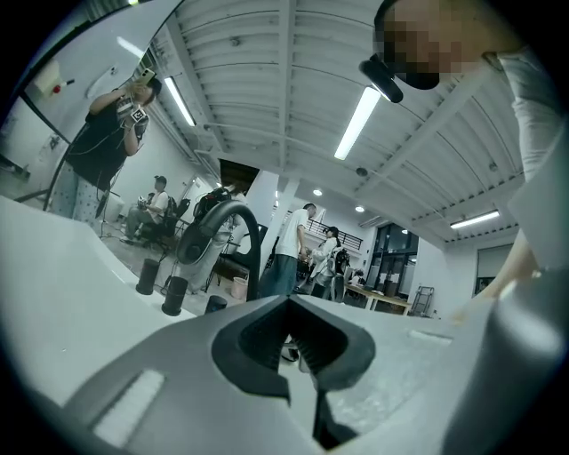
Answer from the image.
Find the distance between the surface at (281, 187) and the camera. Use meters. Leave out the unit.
4.238
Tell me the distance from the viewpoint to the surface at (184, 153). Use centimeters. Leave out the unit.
305.3
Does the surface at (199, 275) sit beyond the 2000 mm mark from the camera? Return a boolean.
false
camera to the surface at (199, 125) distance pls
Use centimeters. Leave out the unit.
230.7
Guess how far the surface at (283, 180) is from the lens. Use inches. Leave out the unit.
165.1
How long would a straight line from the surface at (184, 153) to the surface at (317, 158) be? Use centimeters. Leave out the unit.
371.4
